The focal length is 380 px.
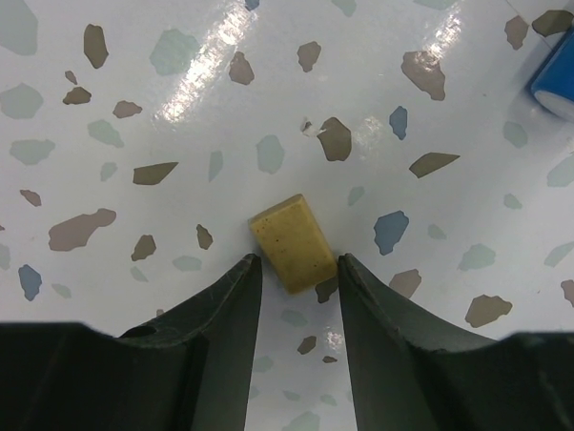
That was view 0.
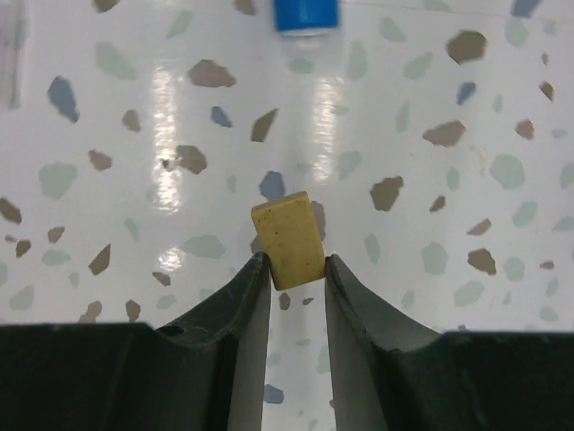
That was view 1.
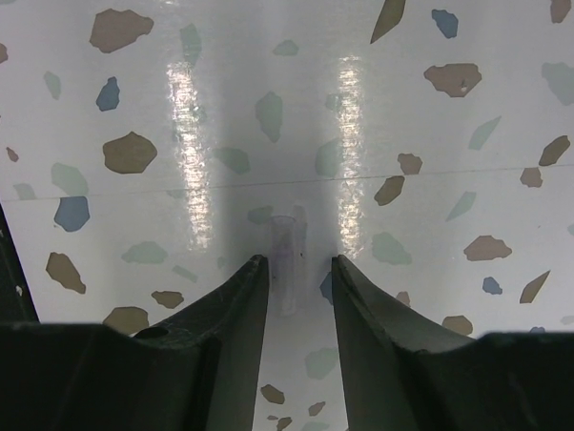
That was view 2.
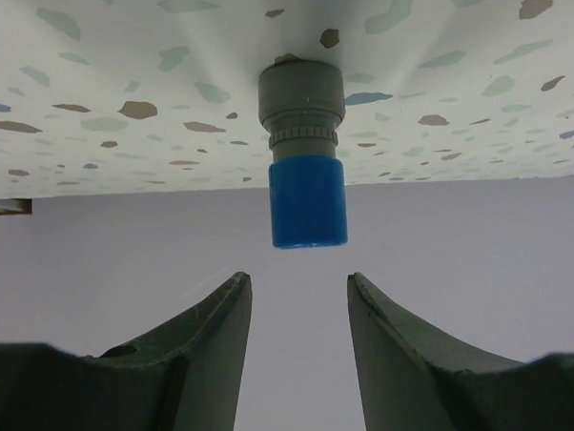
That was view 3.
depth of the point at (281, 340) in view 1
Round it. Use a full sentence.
The distance from the camera to the point at (281, 340) in view 1 comes out to 21 cm.
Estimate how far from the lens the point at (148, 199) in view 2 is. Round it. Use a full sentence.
The photo places the point at (148, 199) in view 2 at a depth of 14 cm.
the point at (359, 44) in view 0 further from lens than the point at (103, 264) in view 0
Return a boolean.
False
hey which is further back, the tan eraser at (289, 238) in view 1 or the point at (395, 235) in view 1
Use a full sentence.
Comparing the point at (395, 235) in view 1 and the tan eraser at (289, 238) in view 1, the more distant object is the point at (395, 235) in view 1.
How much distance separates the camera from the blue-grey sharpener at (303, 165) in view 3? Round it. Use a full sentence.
The blue-grey sharpener at (303, 165) in view 3 sits 13 cm from the camera.
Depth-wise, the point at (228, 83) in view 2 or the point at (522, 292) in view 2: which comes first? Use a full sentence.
The nearer to the camera, of the point at (228, 83) in view 2 and the point at (522, 292) in view 2, is the point at (228, 83) in view 2.
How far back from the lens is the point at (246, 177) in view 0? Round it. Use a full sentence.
The distance from the camera to the point at (246, 177) in view 0 is 14 cm.
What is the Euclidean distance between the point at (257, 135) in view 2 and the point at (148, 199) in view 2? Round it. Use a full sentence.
The distance separating the point at (257, 135) in view 2 and the point at (148, 199) in view 2 is roughly 5 cm.
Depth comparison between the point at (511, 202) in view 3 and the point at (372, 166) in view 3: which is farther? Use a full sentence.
Of the point at (511, 202) in view 3 and the point at (372, 166) in view 3, the one with the larger depth is the point at (511, 202) in view 3.
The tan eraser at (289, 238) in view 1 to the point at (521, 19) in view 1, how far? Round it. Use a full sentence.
As the crow flies, the tan eraser at (289, 238) in view 1 to the point at (521, 19) in view 1 is 15 cm.
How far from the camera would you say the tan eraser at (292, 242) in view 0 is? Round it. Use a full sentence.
The depth of the tan eraser at (292, 242) in view 0 is 14 cm.
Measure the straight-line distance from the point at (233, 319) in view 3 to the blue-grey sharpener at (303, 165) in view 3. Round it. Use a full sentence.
A straight line from the point at (233, 319) in view 3 to the blue-grey sharpener at (303, 165) in view 3 would be 6 cm long.
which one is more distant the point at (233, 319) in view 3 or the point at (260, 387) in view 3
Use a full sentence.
Between the point at (233, 319) in view 3 and the point at (260, 387) in view 3, the greater distance from the camera belongs to the point at (260, 387) in view 3.
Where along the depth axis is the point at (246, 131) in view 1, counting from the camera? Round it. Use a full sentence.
Relative to the camera, the point at (246, 131) in view 1 sits at a depth of 18 cm.
